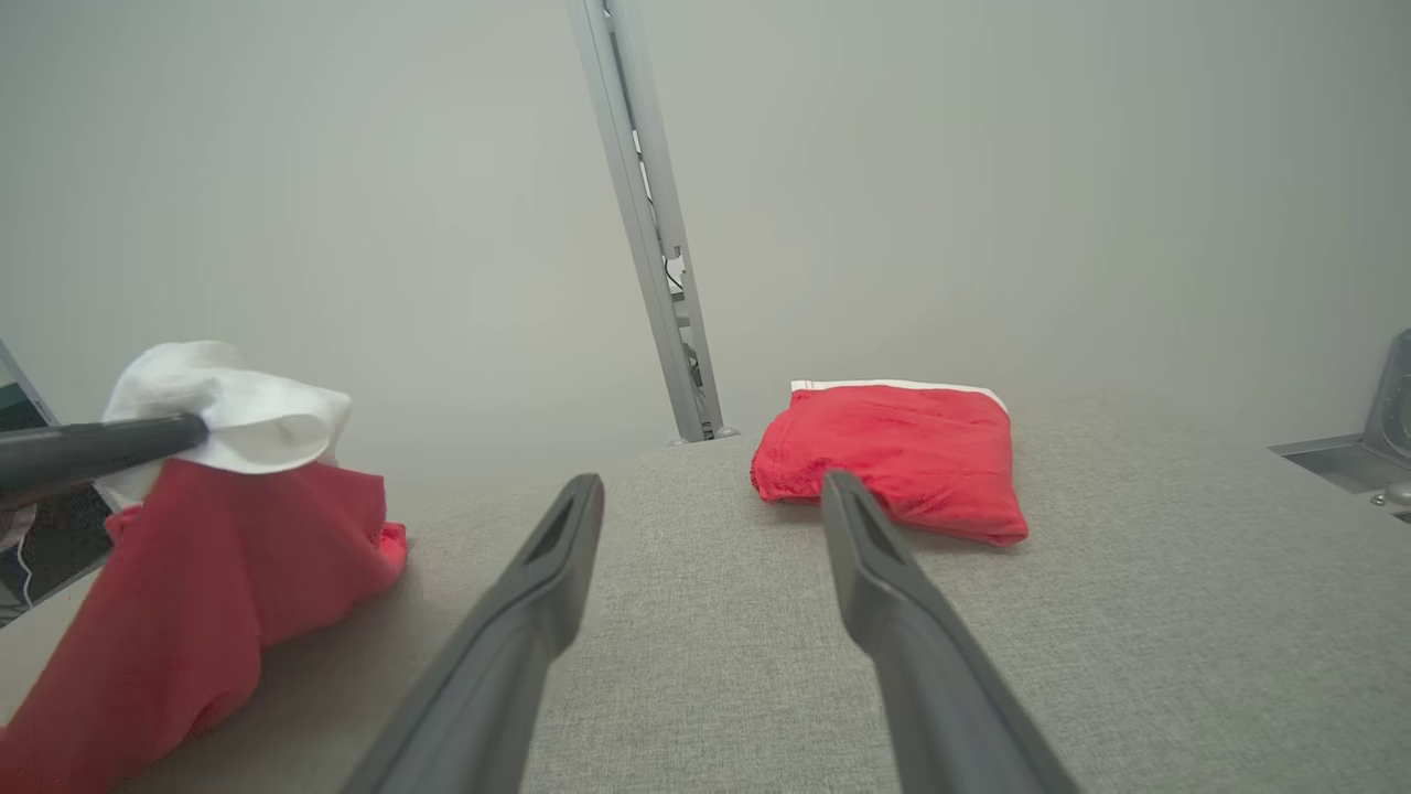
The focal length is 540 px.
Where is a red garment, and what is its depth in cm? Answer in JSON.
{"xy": [918, 439], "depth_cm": 31.1}
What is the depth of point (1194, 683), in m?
0.197
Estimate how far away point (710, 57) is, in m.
0.602
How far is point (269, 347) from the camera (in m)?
0.751
